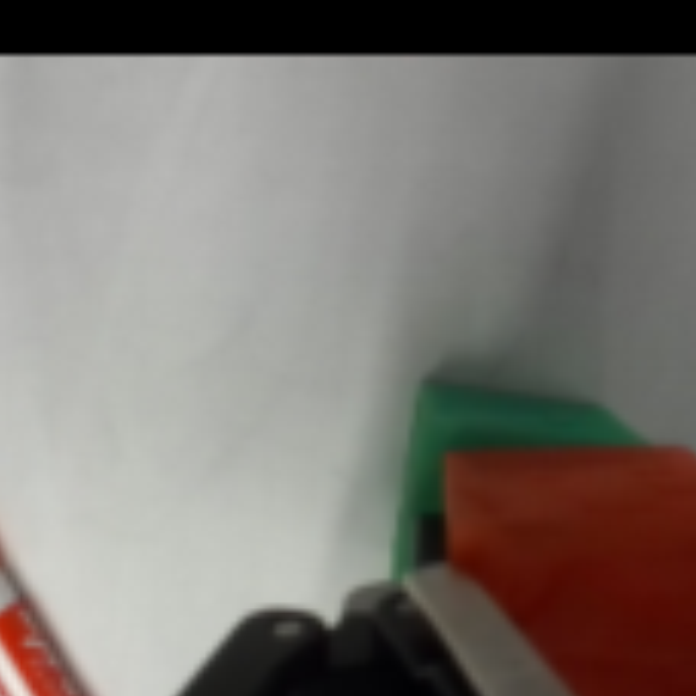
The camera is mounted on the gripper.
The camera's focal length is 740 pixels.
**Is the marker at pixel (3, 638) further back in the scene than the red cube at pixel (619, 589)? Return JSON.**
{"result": true}

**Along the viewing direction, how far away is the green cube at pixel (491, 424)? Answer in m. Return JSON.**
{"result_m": 0.173}

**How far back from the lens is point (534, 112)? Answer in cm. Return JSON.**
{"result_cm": 20.2}

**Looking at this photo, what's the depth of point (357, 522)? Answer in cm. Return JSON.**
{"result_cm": 21.7}

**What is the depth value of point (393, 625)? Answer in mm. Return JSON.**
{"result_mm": 103}

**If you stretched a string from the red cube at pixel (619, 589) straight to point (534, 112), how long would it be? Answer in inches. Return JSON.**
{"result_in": 5.4}

